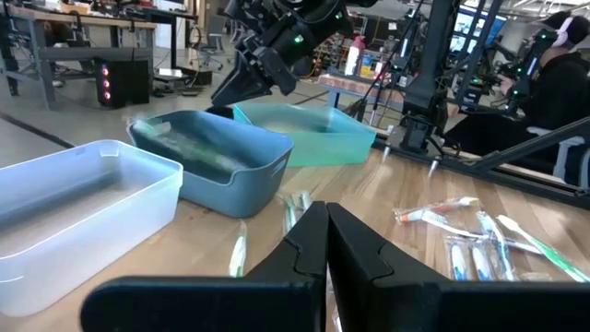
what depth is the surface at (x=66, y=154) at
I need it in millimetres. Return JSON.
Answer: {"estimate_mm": 334}
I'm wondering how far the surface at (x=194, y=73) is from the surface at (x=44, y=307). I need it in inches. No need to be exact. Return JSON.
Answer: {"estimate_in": 181}
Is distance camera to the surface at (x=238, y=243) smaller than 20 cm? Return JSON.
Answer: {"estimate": false}
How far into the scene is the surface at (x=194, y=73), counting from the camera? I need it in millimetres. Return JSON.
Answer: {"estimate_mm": 4380}
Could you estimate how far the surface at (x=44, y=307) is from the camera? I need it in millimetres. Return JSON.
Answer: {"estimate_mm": 237}
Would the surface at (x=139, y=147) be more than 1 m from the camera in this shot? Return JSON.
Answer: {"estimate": false}
